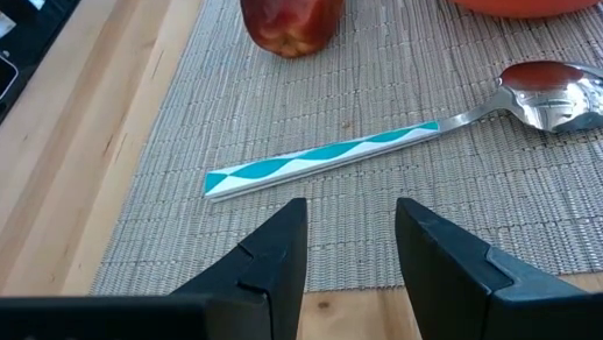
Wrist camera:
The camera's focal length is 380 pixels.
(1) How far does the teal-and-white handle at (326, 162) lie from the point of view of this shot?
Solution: 18.1 centimetres
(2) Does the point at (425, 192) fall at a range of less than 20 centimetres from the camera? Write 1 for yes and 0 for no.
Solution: 1
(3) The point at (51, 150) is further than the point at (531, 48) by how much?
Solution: 10.6 centimetres
